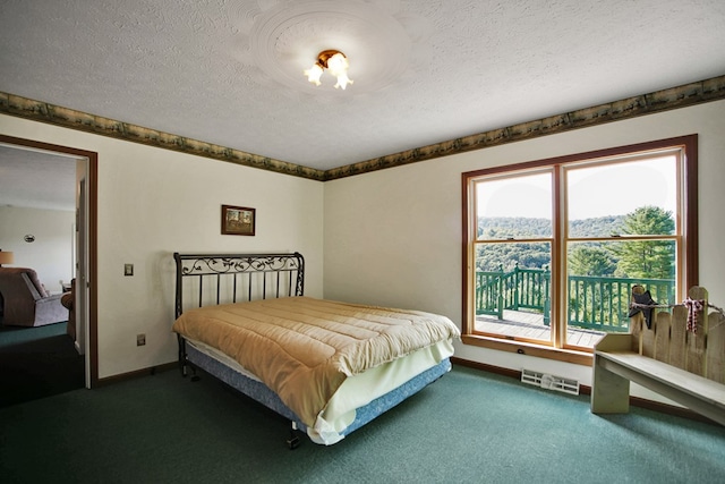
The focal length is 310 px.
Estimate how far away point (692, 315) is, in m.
2.129
